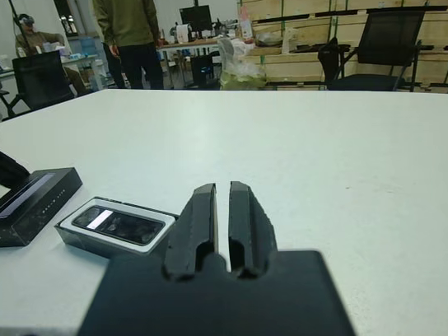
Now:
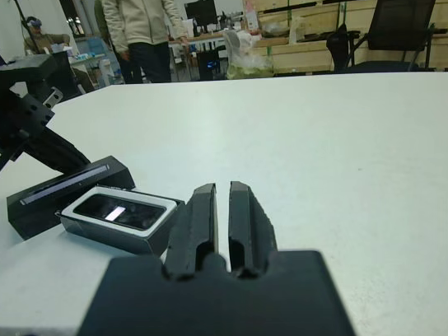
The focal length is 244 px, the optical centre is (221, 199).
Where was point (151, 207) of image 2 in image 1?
[151, 221]
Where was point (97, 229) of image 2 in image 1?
[96, 242]
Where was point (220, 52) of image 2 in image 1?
[214, 57]
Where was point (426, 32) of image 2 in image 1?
[413, 48]
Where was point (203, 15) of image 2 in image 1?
[198, 21]
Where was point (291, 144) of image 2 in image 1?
[284, 160]
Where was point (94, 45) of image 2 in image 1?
[87, 45]
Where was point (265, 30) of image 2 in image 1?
[259, 39]
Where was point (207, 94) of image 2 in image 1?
[202, 103]
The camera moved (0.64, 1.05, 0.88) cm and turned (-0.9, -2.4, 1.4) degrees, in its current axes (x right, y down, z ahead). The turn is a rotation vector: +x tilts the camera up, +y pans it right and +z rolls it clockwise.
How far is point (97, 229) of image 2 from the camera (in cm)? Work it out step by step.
Same point in image 1: (96, 242)
Lens distortion: small
Corrected for the turn = (96, 242) rotated by (0.9, 2.4, -1.4) degrees = (110, 240)
Disparity in x = 110 − 97 = 13 px
Pixels from centre = 110 − 221 = -111 px
Depth = (focal length × move right − pixels from centre × move ahead) ÷ disparity = (244 × 0.64 − (-111) × 0.88) ÷ 13 = (156.16 − (-97.68)) ÷ 13 = 253.84 ÷ 13 = 19.5 cm
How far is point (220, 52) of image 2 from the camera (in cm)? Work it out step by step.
Same point in image 1: (214, 57)
Lens distortion: small
Corrected for the turn = (214, 57) rotated by (0.9, 2.4, -1.4) degrees = (221, 52)
Disparity in x = 221 − 220 = 1 px, too small to triangulate
Depth ≈ 367.7 cm
